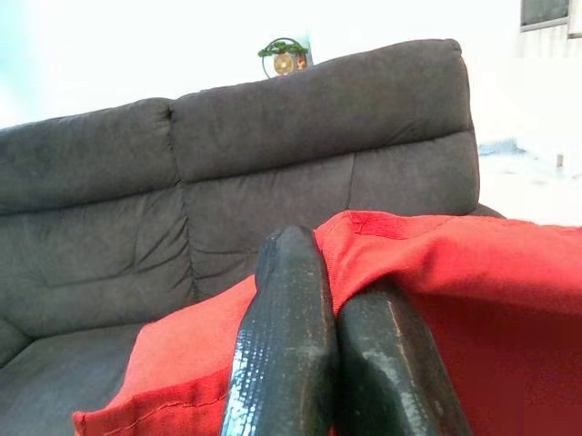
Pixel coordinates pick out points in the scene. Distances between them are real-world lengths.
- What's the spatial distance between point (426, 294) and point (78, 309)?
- approx. 38.7 inches
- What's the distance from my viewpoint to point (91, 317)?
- approx. 34.2 inches
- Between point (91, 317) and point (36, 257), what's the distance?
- approx. 7.7 inches
